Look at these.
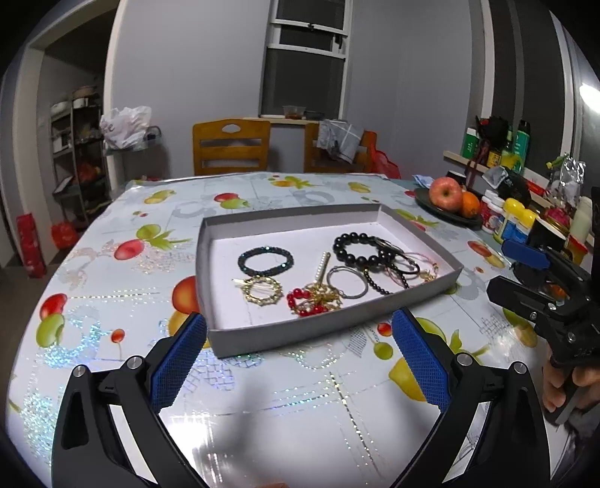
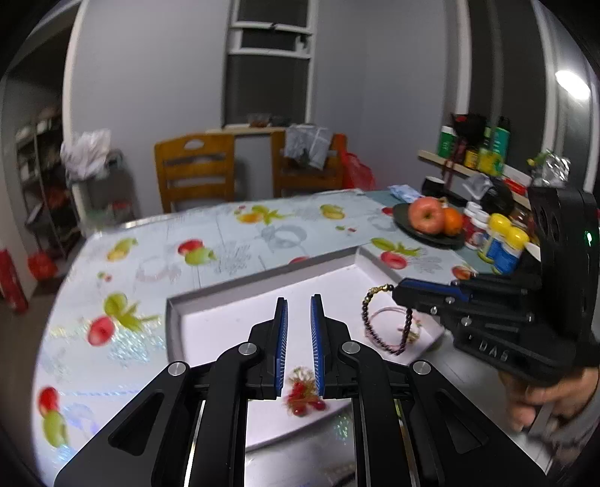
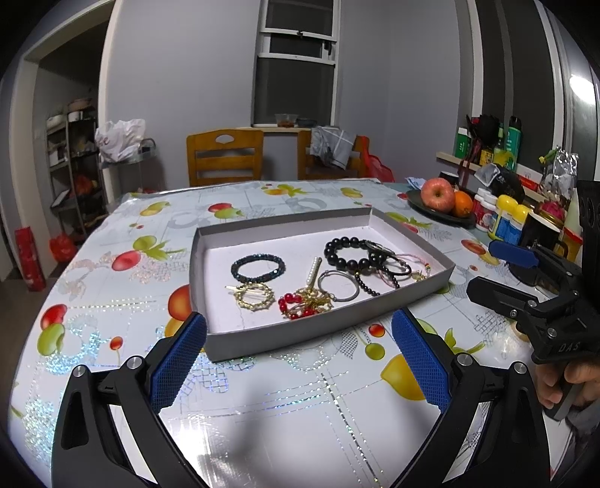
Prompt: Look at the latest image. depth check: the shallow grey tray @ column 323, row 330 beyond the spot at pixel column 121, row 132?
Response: no

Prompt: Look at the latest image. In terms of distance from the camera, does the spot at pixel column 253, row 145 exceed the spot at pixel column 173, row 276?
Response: yes

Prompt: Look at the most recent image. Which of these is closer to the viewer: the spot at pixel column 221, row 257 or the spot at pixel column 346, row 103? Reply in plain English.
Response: The closer one is the spot at pixel column 221, row 257.

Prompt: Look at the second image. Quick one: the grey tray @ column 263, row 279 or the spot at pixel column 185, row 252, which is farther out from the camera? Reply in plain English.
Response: That's the spot at pixel column 185, row 252.

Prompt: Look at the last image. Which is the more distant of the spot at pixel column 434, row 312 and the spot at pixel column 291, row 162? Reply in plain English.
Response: The spot at pixel column 291, row 162, by depth.

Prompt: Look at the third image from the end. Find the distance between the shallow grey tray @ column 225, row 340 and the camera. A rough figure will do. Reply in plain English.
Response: Around 151 millimeters.

